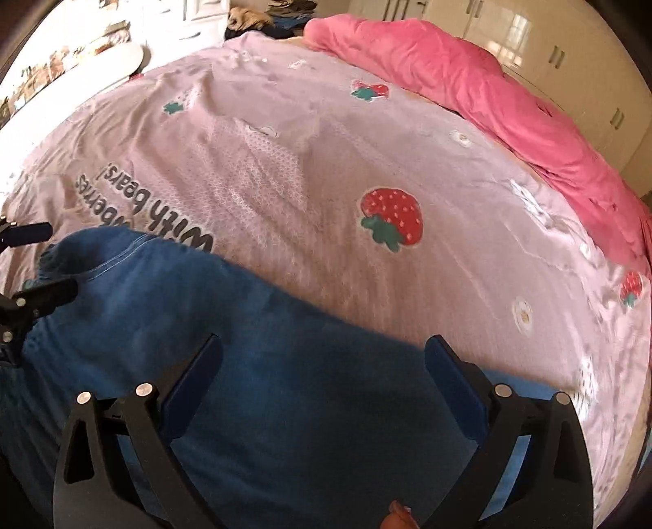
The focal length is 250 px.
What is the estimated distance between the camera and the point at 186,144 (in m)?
0.20

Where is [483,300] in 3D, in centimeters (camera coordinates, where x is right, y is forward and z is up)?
(12.6, 16.8, -2.6)

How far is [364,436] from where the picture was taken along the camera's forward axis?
10.4cm

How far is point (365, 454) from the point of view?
0.326ft

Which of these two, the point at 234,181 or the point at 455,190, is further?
the point at 455,190

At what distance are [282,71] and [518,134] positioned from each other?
47.8 cm

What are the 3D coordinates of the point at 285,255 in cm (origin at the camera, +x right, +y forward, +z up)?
(-2.4, 15.9, 0.8)

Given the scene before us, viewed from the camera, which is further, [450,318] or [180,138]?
[180,138]

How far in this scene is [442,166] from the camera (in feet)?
0.80

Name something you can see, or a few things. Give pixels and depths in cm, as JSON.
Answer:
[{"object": "rumpled pink duvet", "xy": [468, 81], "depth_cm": 34.1}]

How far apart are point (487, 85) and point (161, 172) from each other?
596 millimetres

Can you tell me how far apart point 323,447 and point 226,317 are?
8.2cm

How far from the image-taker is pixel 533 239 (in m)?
0.22

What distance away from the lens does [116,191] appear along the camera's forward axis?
16.0 centimetres

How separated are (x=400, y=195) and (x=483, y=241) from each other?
0.300 ft

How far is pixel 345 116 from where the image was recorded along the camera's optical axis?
255 millimetres

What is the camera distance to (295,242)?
0.16 m

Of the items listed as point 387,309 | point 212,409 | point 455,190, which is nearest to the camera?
point 212,409
